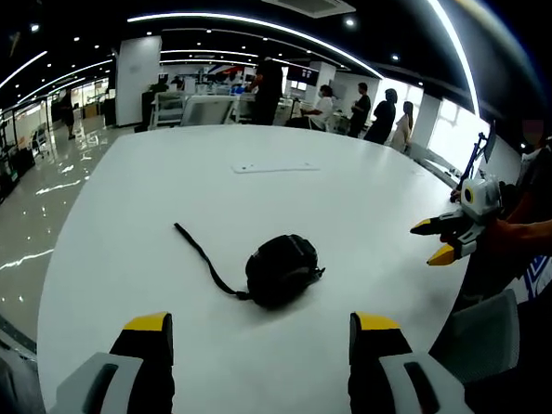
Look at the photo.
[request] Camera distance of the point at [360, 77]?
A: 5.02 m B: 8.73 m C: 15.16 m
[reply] A
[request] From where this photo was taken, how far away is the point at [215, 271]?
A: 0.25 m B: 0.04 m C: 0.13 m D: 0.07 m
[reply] A
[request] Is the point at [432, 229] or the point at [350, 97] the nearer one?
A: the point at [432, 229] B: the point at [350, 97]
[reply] A
